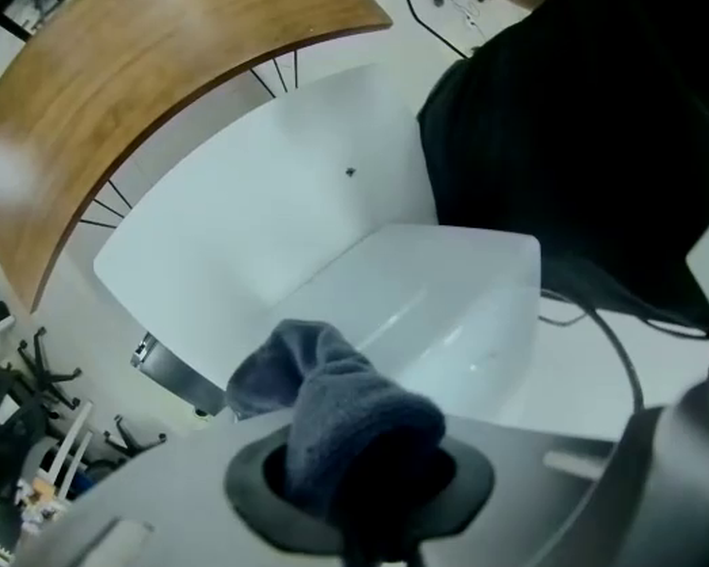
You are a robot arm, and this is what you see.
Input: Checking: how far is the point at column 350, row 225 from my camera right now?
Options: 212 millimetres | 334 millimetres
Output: 334 millimetres
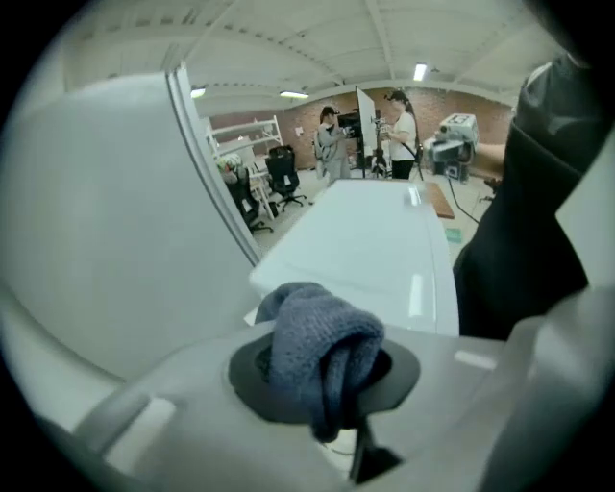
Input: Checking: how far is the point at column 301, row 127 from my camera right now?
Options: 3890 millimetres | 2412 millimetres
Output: 3890 millimetres
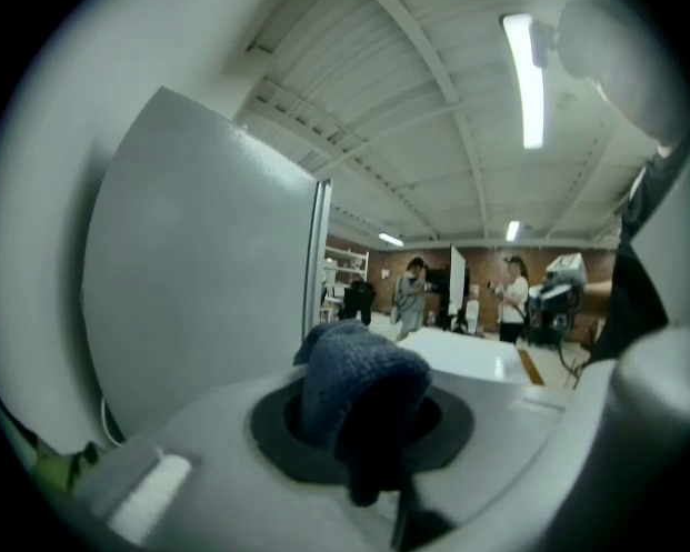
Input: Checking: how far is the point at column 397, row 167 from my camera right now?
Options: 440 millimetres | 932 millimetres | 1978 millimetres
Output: 1978 millimetres
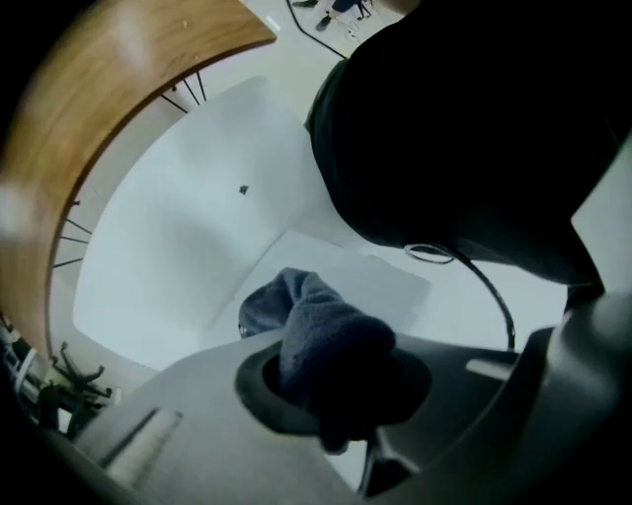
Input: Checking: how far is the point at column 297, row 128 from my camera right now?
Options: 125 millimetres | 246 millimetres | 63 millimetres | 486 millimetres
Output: 246 millimetres
